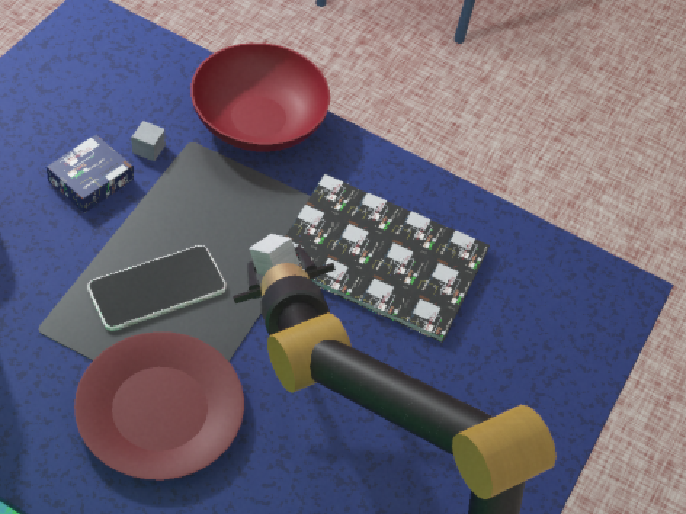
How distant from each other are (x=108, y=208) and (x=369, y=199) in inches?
13.59

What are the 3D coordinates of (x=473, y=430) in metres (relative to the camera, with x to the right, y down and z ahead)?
(0.111, 0.149, 0.979)

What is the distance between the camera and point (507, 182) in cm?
276.6

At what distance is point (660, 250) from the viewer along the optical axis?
2.697m

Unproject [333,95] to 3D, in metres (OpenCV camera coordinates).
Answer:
(-0.024, -0.405, 2.868)

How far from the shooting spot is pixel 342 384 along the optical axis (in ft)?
3.576

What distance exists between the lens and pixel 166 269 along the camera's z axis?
143.0cm

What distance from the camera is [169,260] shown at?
1.438 meters

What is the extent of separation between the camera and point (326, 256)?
1468mm

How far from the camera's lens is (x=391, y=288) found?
4.758 feet

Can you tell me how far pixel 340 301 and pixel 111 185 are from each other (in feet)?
1.104

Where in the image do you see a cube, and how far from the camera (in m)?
[148,141], 1.520 m

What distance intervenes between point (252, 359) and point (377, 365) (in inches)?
13.02

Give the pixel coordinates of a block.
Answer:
(273,253)

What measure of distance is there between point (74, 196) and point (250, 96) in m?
0.307

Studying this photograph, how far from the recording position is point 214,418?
1315 millimetres
